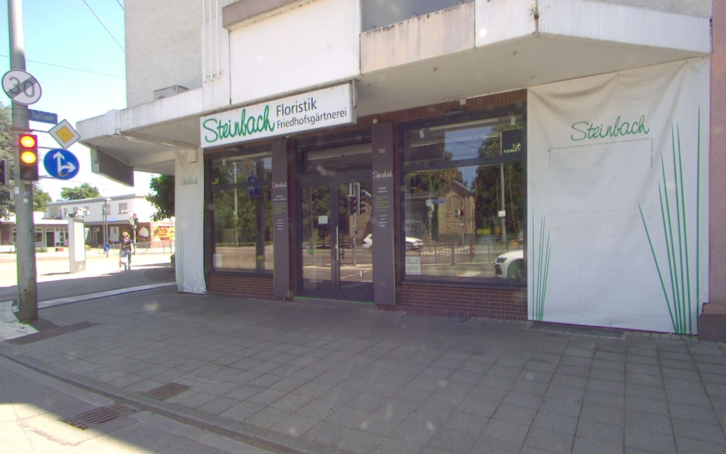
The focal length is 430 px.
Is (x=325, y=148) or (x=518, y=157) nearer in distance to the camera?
(x=518, y=157)

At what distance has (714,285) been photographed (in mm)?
5130

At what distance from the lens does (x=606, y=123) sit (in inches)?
226

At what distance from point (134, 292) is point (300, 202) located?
5517 millimetres

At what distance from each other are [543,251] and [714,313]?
6.66ft

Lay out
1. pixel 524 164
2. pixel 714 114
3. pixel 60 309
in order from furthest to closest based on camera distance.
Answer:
pixel 60 309 > pixel 524 164 > pixel 714 114

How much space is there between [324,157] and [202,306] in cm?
398

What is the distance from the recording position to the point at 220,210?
10264 millimetres

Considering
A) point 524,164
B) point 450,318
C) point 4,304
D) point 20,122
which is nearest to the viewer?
point 524,164

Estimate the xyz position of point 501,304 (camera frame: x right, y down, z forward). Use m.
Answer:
(2.08, 1.13, 6.48)

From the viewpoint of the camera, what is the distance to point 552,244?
607 cm

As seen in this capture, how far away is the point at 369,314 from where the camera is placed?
285 inches

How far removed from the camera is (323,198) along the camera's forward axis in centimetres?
1370

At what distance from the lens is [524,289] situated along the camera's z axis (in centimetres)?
631

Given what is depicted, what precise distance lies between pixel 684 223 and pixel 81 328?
9038 mm

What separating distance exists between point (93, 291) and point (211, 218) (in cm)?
459

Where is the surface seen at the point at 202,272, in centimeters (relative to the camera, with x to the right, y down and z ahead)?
(-365, 99, 986)

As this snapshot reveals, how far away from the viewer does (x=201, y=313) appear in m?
7.79

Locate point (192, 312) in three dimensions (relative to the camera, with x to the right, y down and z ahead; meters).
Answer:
(-3.15, 1.51, 8.00)

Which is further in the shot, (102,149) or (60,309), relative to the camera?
(102,149)

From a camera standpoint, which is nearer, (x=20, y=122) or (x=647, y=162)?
(x=647, y=162)

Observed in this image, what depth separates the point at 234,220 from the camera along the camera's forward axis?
32.6 feet

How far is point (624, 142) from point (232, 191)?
27.0ft
